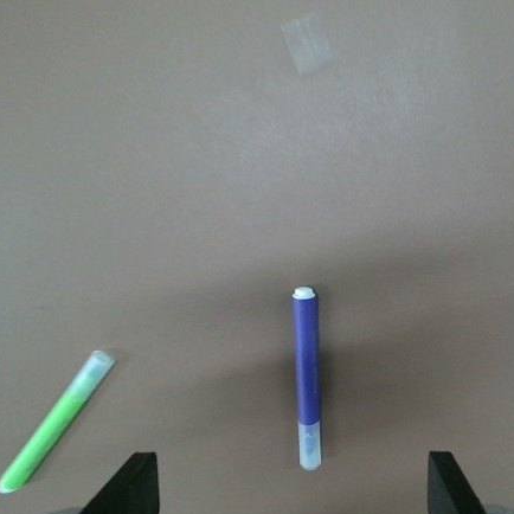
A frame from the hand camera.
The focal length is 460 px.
[request] How far is the green pen located at (x=98, y=364) from me, looking through this camera in m? Round it. Just the number.
[reply] 0.30
[request] In the wrist view, how should the gripper be shifted to sit in line with the green pen located at (x=98, y=364) in m? Round it.
[reply] 0.14 left and 0.00 up
[request] the depth at the purple pen located at (x=303, y=296) in m? Round it. Just the number.
[reply] 0.28
